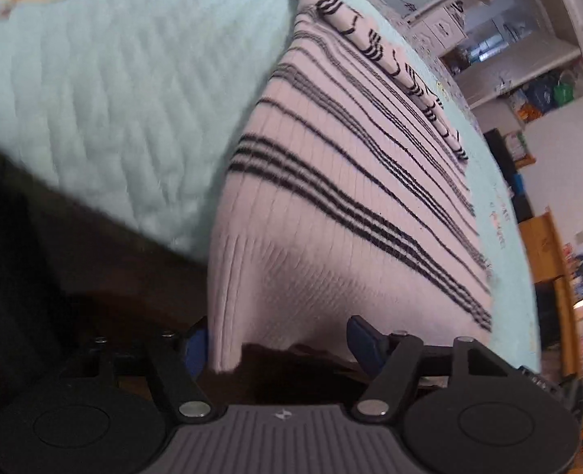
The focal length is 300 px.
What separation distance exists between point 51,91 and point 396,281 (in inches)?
8.60

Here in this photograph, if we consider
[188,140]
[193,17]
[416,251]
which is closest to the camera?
[188,140]

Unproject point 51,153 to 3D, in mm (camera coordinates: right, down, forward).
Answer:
(-92, -33, 86)

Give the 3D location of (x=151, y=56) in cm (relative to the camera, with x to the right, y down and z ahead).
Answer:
(-7.6, -10.0, 13.1)

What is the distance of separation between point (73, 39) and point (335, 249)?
18.1cm

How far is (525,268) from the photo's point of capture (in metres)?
0.827

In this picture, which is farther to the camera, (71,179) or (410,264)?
(410,264)

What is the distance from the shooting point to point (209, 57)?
160mm

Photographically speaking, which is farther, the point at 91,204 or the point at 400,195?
the point at 400,195

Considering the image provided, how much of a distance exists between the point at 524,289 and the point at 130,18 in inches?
41.53

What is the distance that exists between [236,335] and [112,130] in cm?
10.0

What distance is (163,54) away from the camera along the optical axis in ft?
0.448

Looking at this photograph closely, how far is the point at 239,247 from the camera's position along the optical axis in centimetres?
12.0

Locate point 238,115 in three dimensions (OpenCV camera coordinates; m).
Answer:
(-0.029, -0.068, 0.159)

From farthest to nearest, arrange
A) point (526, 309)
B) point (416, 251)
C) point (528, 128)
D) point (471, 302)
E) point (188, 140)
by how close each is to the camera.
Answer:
point (528, 128) → point (526, 309) → point (471, 302) → point (416, 251) → point (188, 140)

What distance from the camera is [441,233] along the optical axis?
0.888ft

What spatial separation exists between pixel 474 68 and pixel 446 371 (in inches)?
147.51

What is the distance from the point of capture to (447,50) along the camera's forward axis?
6.536 feet

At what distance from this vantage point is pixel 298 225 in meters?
0.140

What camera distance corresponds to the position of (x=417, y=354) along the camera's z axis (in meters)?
0.083

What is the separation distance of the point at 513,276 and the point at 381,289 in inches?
27.38

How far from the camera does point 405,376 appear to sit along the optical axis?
71mm

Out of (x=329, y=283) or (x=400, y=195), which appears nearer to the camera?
(x=329, y=283)
